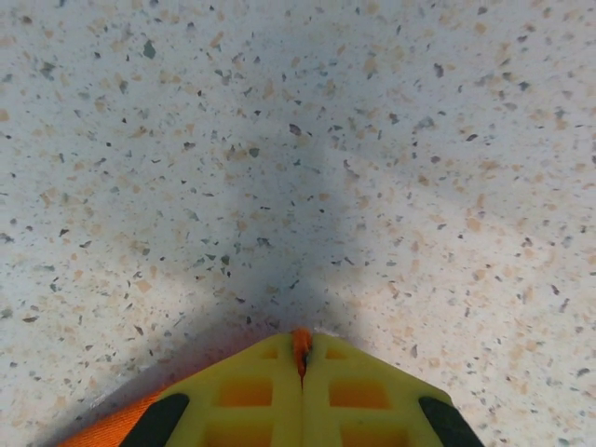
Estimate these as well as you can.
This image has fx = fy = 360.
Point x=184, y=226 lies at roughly 10.4 centimetres from the camera.
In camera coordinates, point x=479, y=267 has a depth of 11.1 centimetres.
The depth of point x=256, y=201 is 10.5 centimetres.
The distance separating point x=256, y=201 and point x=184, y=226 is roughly 2.2 centimetres.
